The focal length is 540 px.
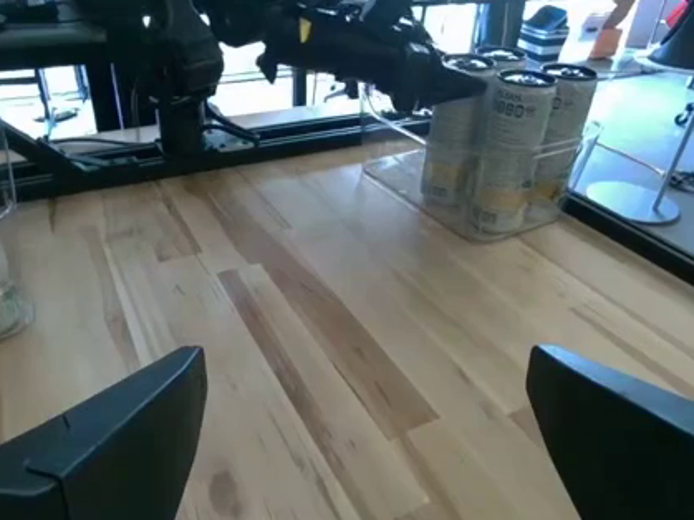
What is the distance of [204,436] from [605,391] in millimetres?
308

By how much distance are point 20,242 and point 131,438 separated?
0.54 metres

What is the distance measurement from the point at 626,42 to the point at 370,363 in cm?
552.9

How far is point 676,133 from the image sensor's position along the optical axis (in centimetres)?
340.0

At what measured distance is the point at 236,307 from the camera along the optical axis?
0.46 m

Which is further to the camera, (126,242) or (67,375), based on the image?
(126,242)

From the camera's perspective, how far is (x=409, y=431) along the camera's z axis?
0.36 meters

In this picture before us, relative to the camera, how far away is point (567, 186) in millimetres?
595

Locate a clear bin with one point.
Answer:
(454, 182)

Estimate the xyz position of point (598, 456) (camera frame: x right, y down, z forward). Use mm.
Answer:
(39, 31, 85)

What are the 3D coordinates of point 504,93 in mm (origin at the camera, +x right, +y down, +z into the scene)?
(146, -155, 514)

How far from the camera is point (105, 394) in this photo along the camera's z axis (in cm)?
7.9

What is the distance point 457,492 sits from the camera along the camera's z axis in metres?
0.32

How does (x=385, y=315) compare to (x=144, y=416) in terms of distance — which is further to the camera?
(x=385, y=315)

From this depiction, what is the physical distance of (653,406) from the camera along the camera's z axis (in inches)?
3.06

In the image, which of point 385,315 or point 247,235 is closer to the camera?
point 385,315

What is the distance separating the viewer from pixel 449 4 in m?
2.70

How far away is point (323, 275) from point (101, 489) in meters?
0.44
